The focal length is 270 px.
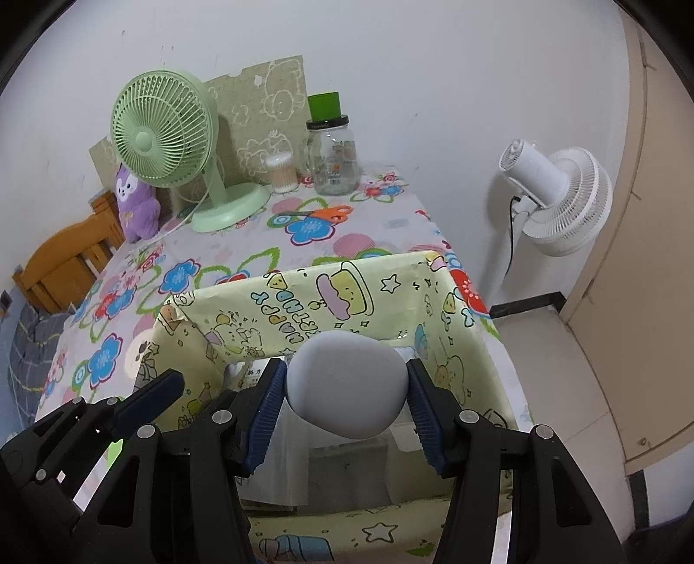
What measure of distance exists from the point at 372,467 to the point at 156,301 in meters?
0.36

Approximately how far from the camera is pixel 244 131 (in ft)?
1.54

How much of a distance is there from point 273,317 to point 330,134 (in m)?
0.34

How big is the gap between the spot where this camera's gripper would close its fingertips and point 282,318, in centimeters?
7.4

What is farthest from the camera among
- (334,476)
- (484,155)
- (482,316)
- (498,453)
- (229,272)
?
(484,155)

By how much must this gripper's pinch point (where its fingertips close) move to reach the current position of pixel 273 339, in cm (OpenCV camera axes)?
(-5.6, -0.4, 6.8)

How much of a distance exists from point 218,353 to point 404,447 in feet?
0.55

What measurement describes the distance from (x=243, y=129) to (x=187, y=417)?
0.56m

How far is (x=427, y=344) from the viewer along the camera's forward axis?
0.567 ft

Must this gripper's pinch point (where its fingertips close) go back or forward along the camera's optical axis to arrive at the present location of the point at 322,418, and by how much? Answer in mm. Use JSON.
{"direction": "back", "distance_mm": 29}

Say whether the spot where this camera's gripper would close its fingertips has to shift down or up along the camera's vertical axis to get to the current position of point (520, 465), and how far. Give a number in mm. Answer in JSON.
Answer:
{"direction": "down", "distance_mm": 17}

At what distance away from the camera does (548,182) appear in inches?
15.93

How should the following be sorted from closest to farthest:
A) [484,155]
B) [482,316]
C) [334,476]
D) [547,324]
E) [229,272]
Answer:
1. [334,476]
2. [482,316]
3. [229,272]
4. [484,155]
5. [547,324]

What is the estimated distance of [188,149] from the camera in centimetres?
30.0

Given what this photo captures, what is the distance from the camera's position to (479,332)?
120mm

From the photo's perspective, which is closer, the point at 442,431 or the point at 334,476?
the point at 442,431

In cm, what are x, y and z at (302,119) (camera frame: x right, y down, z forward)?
(-9.1, -37.5, 47.0)

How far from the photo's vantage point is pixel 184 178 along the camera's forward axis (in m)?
0.35

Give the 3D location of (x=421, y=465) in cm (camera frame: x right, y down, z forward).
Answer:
(4.2, 9.3, 12.2)

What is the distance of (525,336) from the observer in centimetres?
100.5

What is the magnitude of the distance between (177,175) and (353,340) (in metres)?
0.42

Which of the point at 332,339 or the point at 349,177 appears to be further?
the point at 349,177

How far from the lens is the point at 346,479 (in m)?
0.15

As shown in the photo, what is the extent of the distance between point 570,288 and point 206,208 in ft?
4.87

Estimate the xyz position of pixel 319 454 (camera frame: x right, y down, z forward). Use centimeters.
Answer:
(-1.6, 9.7, 14.5)

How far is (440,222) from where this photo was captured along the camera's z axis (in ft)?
2.25

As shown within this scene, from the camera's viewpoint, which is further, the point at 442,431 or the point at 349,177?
the point at 349,177
